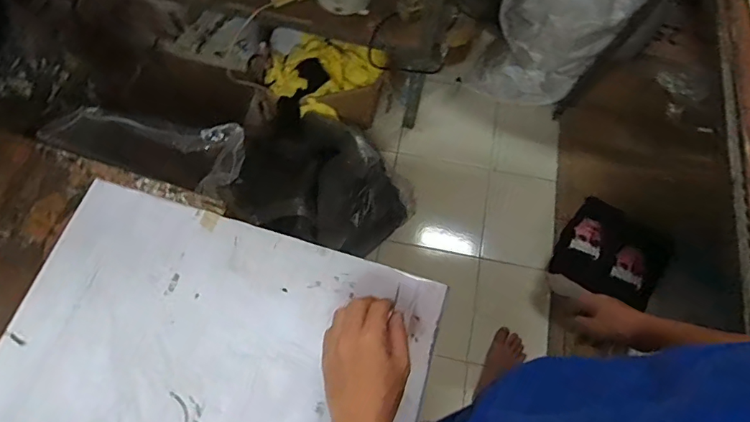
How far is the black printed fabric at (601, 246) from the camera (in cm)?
128.0
